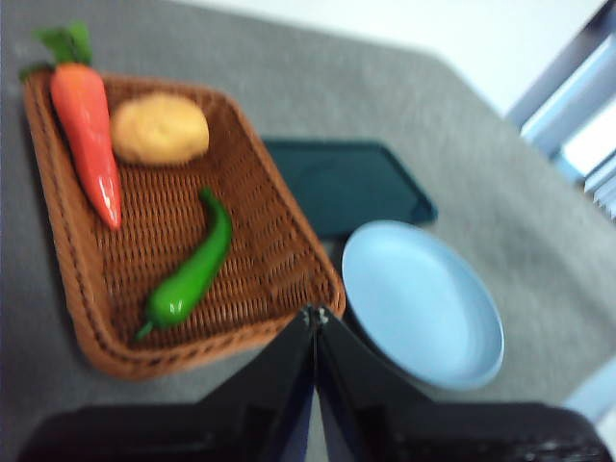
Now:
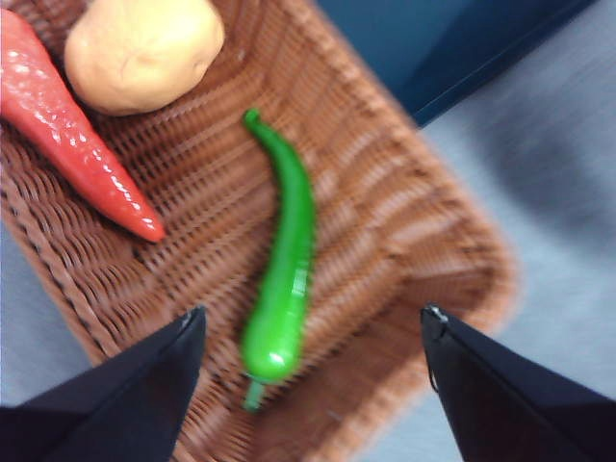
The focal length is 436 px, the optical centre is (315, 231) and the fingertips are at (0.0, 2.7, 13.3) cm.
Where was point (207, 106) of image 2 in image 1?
[180, 178]
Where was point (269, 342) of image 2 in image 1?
[173, 296]
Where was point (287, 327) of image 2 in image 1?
[188, 294]
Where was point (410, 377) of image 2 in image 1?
[265, 331]
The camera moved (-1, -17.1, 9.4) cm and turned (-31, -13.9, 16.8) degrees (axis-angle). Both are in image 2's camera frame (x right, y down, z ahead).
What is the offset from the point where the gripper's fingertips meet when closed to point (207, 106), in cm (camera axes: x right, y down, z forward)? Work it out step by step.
Same point in image 1: (180, 178)
Lens distortion: small
Without the rotation = (180, 178) rotated by (31, 13.9, -16.8) degrees = (224, -56)
Disparity in y = -56 - 106 = -162 px
Pixels from centre = -56 - 231 = -287 px
Depth = (focal length * move down - pixels from centre * move ahead) / disparity = (436 * (-17.1) - (-287) * 9.4) / (-162) = (-7455.6 - (-2697.8)) / (-162) = -4757.8 / (-162) = 29.4 cm
Right of the camera = (x - centre x) * depth / focal length = (207 - 315) * 29.4 / 436 = -7.3 cm
Down from the camera = (y - centre y) * depth / focal length = (106 - 231) * 29.4 / 436 = -8.4 cm
Offset = (right, down, depth) - fingertips = (-7.3, -8.4, 29.4) - (0.0, 2.7, 13.3) = (-7.3, -11.1, 16.1) cm
If I closed now, would that point be between the fingertips? no
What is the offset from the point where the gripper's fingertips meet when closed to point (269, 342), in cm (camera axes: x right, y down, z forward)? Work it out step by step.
Same point in image 1: (173, 296)
Lens distortion: small
Without the rotation = (173, 296) rotated by (31, 13.9, -16.8) degrees = (270, 80)
Disparity in y = 80 - 342 = -262 px
Pixels from centre = 80 - 231 = -151 px
Depth = (focal length * move down - pixels from centre * move ahead) / disparity = (436 * (-17.1) - (-151) * 9.4) / (-262) = (-7455.6 - (-1419.4)) / (-262) = -6036.2 / (-262) = 23.0 cm
Right of the camera = (x - centre x) * depth / focal length = (269 - 315) * 23.0 / 436 = -2.4 cm
Down from the camera = (y - centre y) * depth / focal length = (342 - 231) * 23.0 / 436 = 5.9 cm
Offset = (right, down, depth) - fingertips = (-2.4, 5.9, 23.0) - (0.0, 2.7, 13.3) = (-2.4, 3.2, 9.7) cm
If I closed now, would that point be between the fingertips? no
